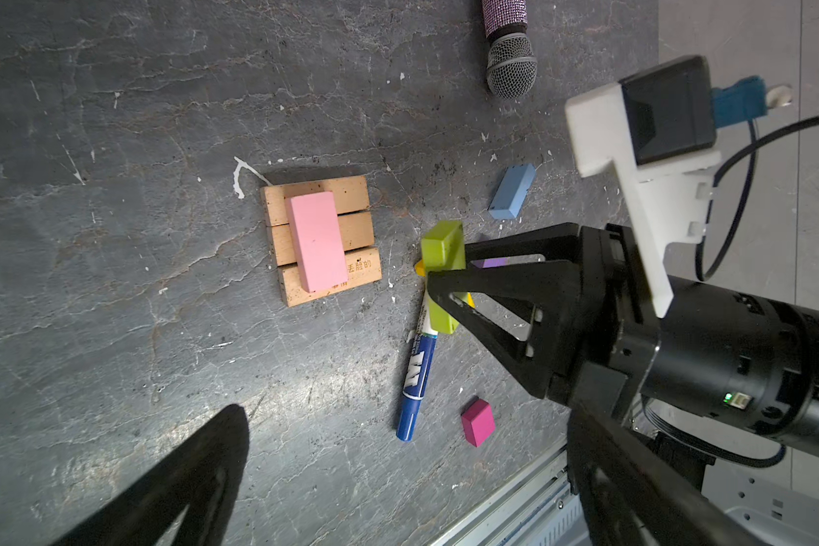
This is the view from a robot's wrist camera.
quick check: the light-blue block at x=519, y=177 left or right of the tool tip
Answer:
Right, as far as I can tell.
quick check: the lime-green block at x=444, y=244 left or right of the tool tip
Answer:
Right, as far as I can tell.
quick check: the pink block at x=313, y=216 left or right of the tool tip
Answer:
Left, as far as I can tell.
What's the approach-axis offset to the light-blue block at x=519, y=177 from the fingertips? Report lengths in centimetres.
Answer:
It's 28 centimetres.
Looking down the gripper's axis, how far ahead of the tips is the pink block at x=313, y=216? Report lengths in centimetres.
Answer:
Around 14 centimetres forward.
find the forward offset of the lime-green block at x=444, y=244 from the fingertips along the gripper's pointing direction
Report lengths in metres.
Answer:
Something like 0.10 metres.
